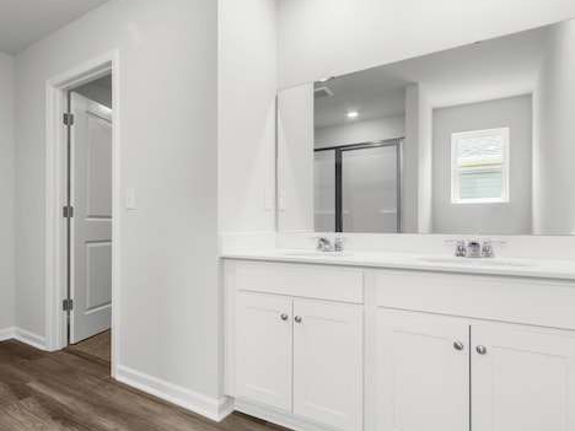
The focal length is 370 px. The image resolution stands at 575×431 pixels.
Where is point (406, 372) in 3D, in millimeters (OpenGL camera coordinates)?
(454, -615, -1482)

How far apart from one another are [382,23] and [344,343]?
1692 millimetres

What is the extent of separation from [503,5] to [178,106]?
64.8 inches

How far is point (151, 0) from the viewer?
2151mm

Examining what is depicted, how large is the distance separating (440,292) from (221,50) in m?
1.54

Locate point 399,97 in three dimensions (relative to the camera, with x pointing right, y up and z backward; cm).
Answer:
(59, 63, -208)

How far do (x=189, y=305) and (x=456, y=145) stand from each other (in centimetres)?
161

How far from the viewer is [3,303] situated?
9.46 feet

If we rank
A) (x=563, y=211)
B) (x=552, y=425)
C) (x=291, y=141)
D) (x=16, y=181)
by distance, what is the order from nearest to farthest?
(x=552, y=425) < (x=563, y=211) < (x=291, y=141) < (x=16, y=181)

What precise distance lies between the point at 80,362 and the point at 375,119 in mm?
2550

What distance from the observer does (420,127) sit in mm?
2044

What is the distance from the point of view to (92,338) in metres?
2.95

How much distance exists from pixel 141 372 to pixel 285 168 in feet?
5.07

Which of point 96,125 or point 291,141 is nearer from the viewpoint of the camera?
point 291,141

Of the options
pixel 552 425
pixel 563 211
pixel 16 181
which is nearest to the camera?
pixel 552 425

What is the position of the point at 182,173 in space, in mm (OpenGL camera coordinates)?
(-592, 232, -1999)

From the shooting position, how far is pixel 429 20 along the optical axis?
200 centimetres

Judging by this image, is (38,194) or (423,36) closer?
(423,36)

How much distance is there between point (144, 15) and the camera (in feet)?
7.16

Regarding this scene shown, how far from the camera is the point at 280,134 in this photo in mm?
2369

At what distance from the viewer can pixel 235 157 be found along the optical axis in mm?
2009

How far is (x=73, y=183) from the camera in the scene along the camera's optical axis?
2.78m

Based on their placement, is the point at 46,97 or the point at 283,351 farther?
the point at 46,97
